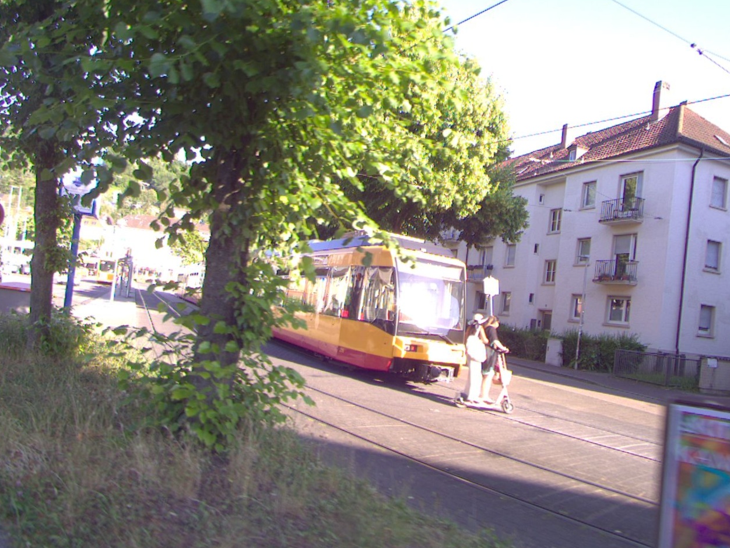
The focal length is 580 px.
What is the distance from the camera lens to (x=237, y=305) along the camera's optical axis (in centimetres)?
476

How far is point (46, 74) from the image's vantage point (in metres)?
3.79

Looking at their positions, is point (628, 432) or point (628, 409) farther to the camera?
point (628, 409)

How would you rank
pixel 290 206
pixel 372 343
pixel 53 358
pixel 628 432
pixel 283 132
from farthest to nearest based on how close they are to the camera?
pixel 372 343 > pixel 628 432 > pixel 53 358 > pixel 290 206 > pixel 283 132

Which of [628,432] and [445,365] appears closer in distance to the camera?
[628,432]

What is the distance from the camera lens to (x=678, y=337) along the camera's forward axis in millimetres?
24970

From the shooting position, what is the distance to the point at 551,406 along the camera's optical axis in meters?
12.3

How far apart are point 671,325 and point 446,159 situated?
23647mm

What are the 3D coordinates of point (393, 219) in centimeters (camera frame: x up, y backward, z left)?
(216, -2397, -120)

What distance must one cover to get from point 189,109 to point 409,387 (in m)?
9.65

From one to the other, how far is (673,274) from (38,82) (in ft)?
87.2

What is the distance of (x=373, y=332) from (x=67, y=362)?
249 inches

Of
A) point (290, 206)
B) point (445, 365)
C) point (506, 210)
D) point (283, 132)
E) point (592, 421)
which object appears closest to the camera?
point (283, 132)

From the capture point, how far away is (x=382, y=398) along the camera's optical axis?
10.8 metres

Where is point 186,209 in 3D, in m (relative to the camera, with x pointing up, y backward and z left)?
(0.55, -5.18, 1.56)

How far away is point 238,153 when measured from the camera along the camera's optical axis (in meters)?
4.50

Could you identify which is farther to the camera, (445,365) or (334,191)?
(445,365)

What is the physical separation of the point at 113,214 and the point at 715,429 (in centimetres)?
1287

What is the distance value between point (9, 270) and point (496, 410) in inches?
2828

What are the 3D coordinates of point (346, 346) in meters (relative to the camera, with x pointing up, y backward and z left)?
(-1.67, -13.77, 0.42)

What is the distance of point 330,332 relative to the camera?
1466 cm

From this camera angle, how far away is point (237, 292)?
4586 millimetres

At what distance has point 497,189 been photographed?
22.5m
